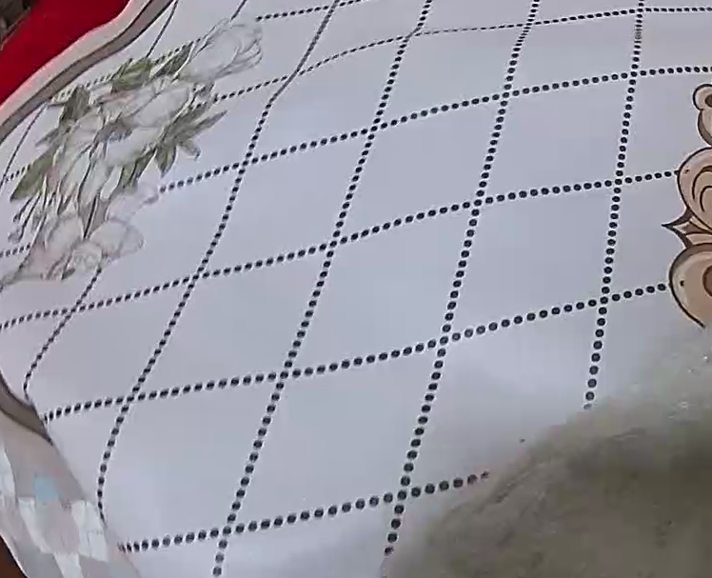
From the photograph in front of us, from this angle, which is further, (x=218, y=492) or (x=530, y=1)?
(x=530, y=1)

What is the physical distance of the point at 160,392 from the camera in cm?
21.2

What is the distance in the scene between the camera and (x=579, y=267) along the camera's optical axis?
21.1 centimetres

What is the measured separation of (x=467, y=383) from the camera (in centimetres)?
19.7

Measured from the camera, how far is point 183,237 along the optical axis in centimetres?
25.8

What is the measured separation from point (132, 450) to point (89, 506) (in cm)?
6.6

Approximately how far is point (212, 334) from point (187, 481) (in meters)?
0.059

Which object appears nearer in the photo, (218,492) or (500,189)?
(218,492)

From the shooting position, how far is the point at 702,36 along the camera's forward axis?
0.249 metres

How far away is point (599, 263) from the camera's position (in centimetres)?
21.0

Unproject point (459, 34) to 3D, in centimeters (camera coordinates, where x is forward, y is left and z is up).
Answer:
(27.7, -4.5, 13.3)

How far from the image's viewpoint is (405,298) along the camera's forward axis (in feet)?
0.721

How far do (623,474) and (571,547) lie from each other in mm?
28

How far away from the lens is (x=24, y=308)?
248 millimetres

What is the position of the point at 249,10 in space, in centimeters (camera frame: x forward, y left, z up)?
(32.0, 7.0, 17.0)

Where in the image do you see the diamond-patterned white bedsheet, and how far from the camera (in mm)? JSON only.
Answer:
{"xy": [379, 228], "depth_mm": 238}

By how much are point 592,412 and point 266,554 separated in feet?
0.393

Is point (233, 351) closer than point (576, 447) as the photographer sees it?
No
